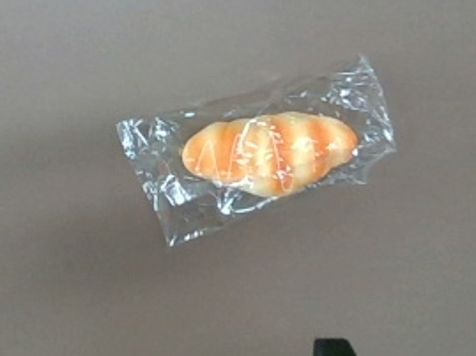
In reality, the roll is 0.065 m wide.
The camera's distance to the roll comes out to 0.523 m.
